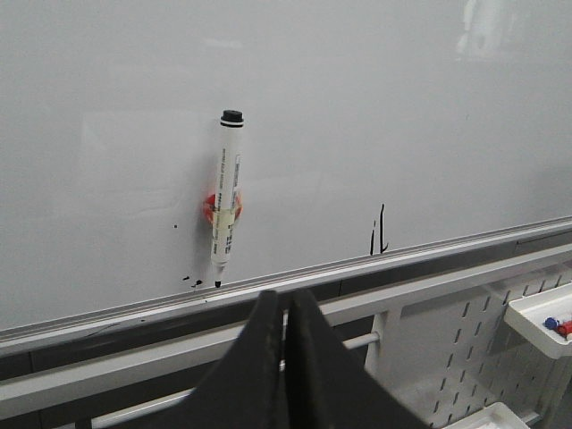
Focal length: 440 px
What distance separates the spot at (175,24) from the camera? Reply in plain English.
In this image, the depth of the spot at (175,24) is roughly 27.3 centimetres.
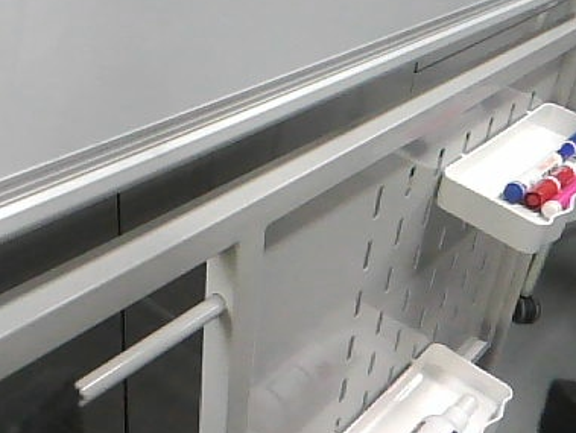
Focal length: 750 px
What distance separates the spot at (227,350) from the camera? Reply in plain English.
In this image, the depth of the spot at (227,350) is roughly 38.2 centimetres.
